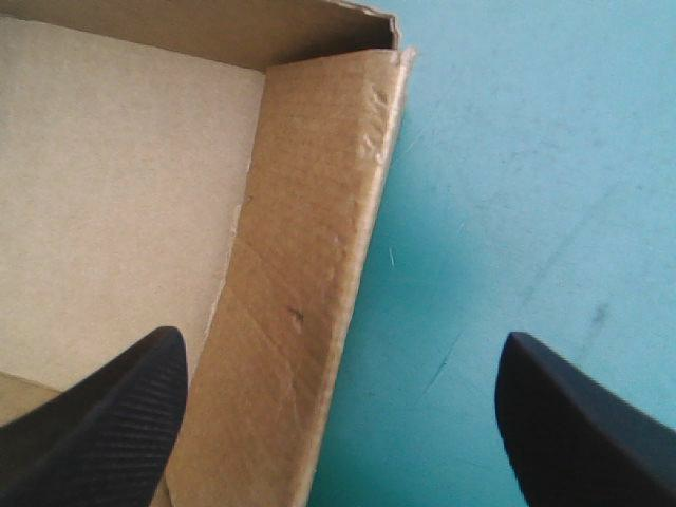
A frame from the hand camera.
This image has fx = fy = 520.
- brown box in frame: Yes.
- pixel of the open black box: No open black box in view.
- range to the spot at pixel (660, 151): 226 millimeters.
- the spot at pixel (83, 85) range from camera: 253 millimeters.
